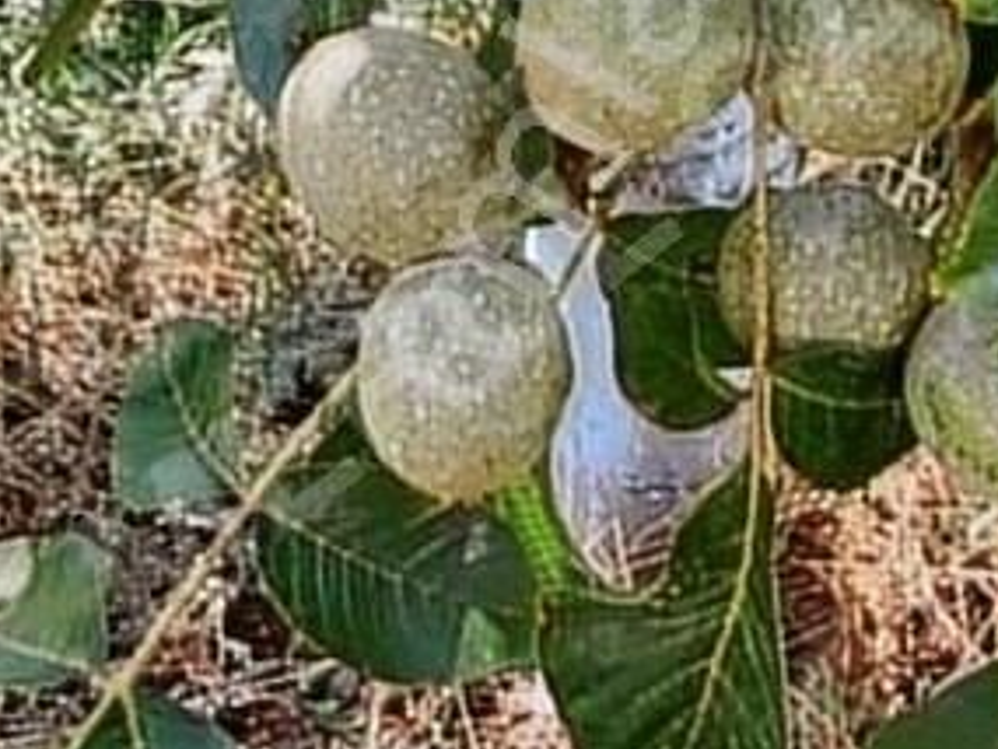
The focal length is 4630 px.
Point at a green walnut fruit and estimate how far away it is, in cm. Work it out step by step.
Location: (463, 379)
Opposite edges: (446, 498), (481, 260)
Span in pixels = √((481 - 446)² + (498 - 260)²) = 241 px
Actual span ≈ 4.9 cm
Depth = focal length × actual span / span in pixels = 4630 × 4.9 / 241 = 94.1 cm
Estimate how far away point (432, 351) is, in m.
0.933
